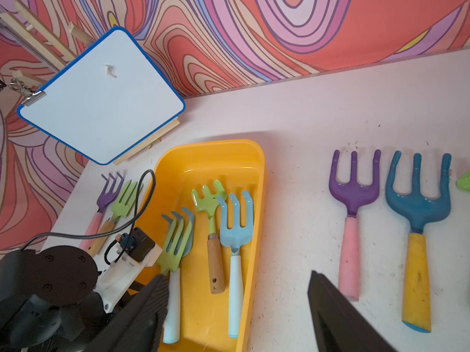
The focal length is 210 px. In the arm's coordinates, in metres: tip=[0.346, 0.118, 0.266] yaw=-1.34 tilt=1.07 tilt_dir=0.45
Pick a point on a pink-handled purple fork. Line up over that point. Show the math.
Pink-handled purple fork: pixel (351, 226)
Going straight down, the gripper lands at: (306, 301)
Error right in the image ≈ 0.080 m
Error up in the image ≈ 0.089 m
Image right, in the arm's axes = (cos(yaw), sin(yaw)) = (cos(-1.34), sin(-1.34)) = (0.229, -0.973)
Image up, in the arm's axes = (-sin(yaw), cos(yaw)) = (0.973, 0.229)
Move = error right · image right + error up · image up = 0.080 · (0.229, -0.973) + 0.089 · (0.973, 0.229) = (0.105, -0.057) m
Target = tip + move = (0.346, 0.118) + (0.105, -0.057) = (0.451, 0.061) m
Length of the move = √(0.105² + (-0.057)²) = 0.119 m
Lined up to begin with (within 0.02 m)? 0.119 ≥ 0.02, so no
